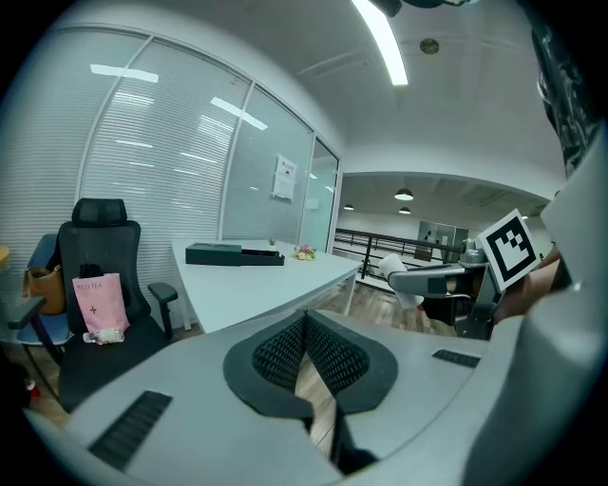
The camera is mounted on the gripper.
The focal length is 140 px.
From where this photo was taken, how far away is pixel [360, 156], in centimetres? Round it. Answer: 267 cm.
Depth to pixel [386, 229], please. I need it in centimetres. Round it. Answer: 388 cm.
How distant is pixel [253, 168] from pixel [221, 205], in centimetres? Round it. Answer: 50 cm.
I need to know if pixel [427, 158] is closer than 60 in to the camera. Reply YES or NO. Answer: NO.
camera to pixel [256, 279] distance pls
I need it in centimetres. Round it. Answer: 52 cm.
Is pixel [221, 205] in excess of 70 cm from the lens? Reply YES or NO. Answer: YES.
